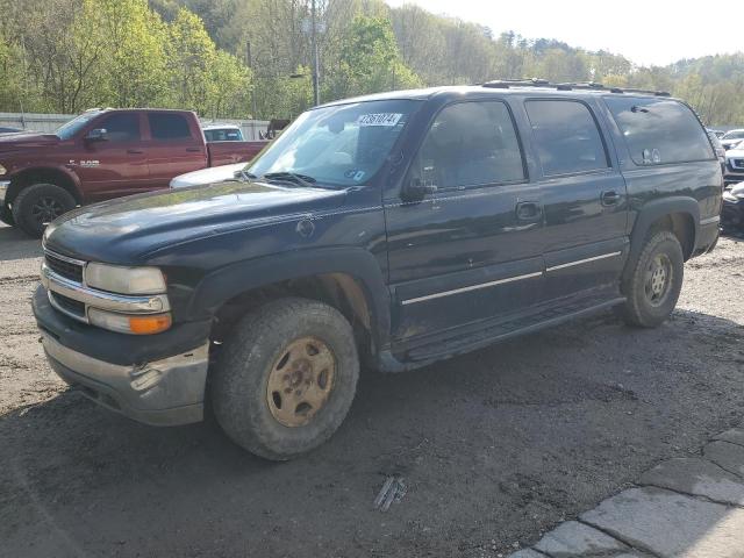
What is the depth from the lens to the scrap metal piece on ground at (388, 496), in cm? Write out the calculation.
Opposite edges: (399, 476), (381, 511)
True size across the line of sight ≈ 18.6 cm
Size in the image = √((399 - 381)² + (511 - 476)²) = 39 px
Focal length ≈ 610 px
Depth = focal length × true size / size in the image = 610 × 18.6 / 39 = 290.9 cm
